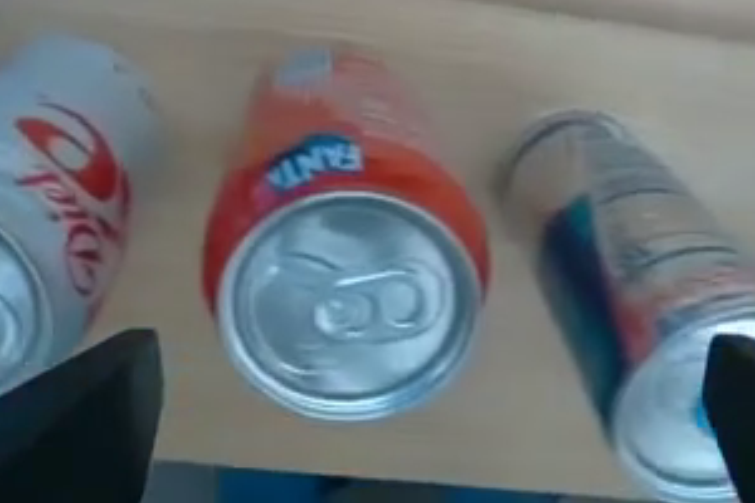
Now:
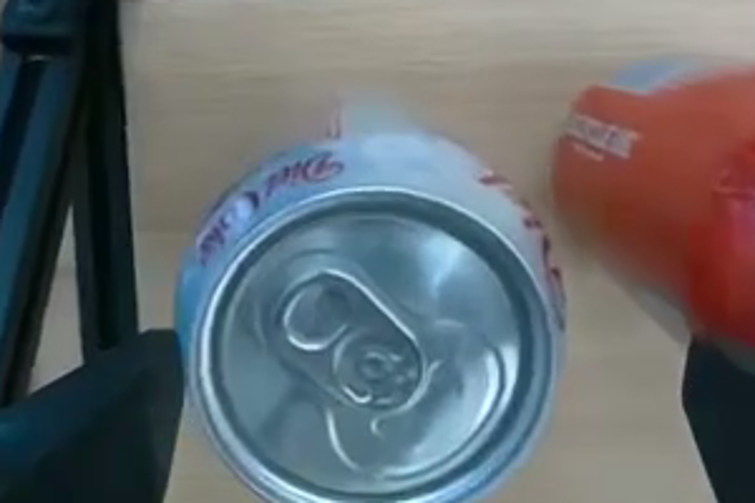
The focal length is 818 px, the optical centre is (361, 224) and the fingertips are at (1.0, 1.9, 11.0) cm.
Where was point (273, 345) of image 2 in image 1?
out of view
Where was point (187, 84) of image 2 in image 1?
out of view
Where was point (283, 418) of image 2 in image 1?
out of view
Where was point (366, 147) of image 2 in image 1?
out of view
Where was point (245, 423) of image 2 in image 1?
out of view
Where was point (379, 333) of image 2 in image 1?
out of view
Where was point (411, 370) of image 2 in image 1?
out of view
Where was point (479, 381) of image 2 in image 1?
out of view
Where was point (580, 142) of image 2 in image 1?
[246, 112]
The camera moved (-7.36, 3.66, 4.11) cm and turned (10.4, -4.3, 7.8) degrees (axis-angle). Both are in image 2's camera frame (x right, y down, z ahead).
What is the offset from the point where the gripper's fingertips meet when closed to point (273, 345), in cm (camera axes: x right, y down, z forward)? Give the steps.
Match in image 1: out of view, so can't triangulate
Estimated depth ≈ 12.1 cm
Right of the camera = (x - centre x) × depth / focal length = (273 - 361) × 12.1 / 818 = -1.3 cm
Down from the camera = (y - centre y) × depth / focal length = (345 - 224) × 12.1 / 818 = 1.8 cm
From the fingertips = (right, down, depth) - fingertips = (-1.3, 1.8, 12.1) - (1.0, 1.9, 11.0) = (-2.3, -0.1, 1.1) cm
Between the fingers? maybe
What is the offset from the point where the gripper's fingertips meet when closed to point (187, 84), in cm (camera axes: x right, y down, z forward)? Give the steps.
Match in image 1: out of view, so can't triangulate
Estimated depth ≈ 23.1 cm
Right of the camera = (x - centre x) × depth / focal length = (187 - 361) × 23.1 / 818 = -4.9 cm
Down from the camera = (y - centre y) × depth / focal length = (84 - 224) × 23.1 / 818 = -4.0 cm
From the fingertips = (right, down, depth) - fingertips = (-4.9, -4.0, 23.1) - (1.0, 1.9, 11.0) = (-5.9, -5.9, 12.1) cm
Between the fingers? no
